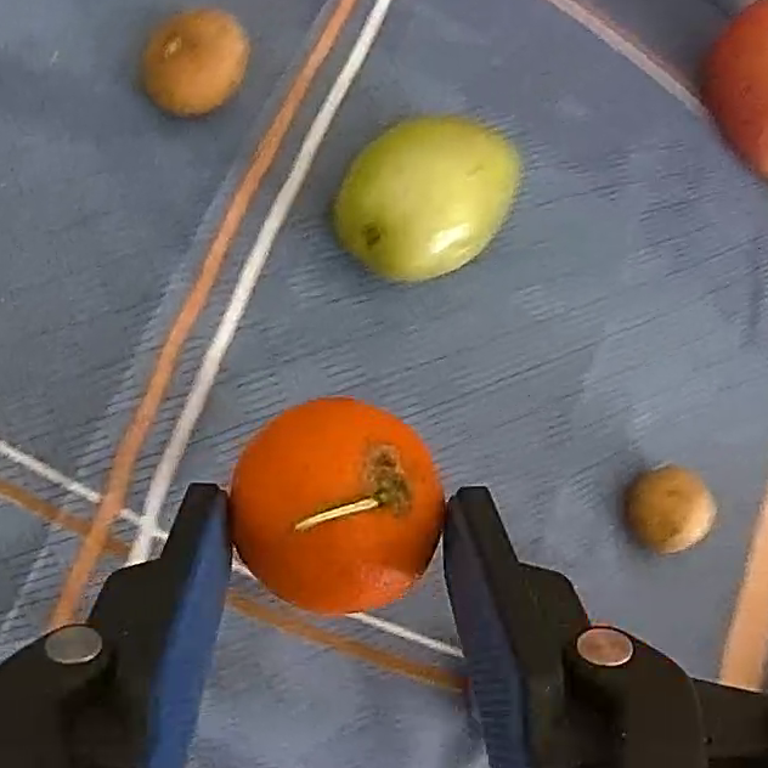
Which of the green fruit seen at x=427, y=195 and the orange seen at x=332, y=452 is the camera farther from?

The green fruit

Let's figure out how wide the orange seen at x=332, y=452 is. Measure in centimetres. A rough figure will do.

Approx. 3 centimetres

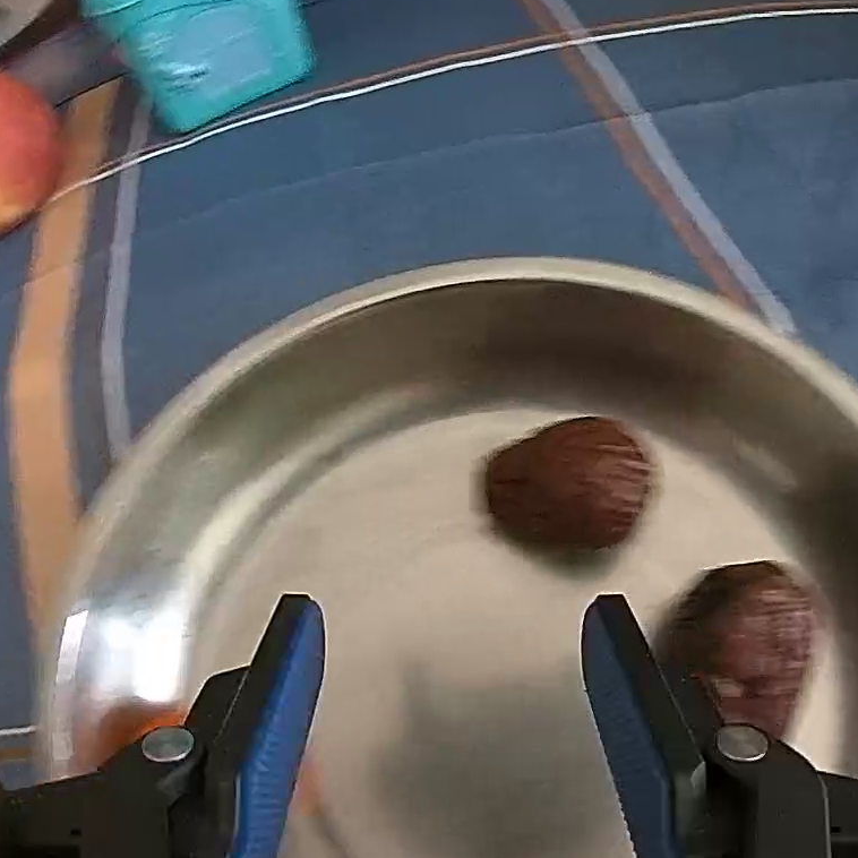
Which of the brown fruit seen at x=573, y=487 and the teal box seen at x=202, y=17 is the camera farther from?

The teal box

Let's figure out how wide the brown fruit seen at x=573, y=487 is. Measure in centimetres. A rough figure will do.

Approx. 4 centimetres

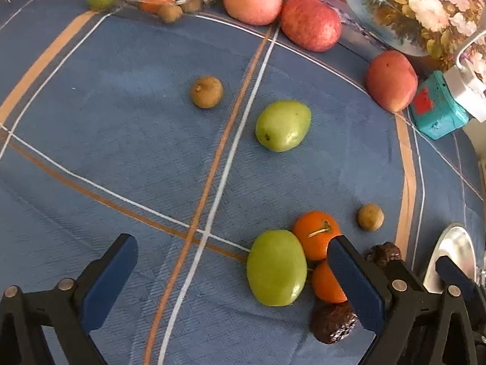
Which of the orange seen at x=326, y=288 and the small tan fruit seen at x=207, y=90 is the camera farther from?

The small tan fruit

